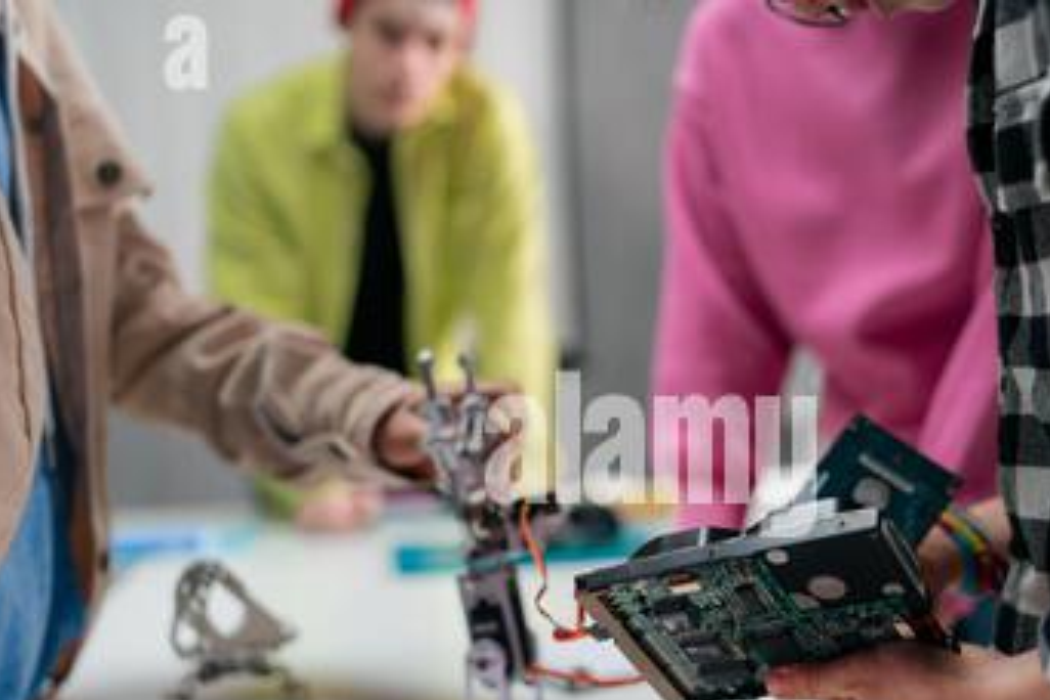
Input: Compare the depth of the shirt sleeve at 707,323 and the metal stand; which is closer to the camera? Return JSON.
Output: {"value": "metal stand"}
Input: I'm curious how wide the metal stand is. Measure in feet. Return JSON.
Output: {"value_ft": 0.3}
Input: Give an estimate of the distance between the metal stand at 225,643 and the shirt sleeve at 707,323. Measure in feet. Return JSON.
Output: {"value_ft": 1.5}
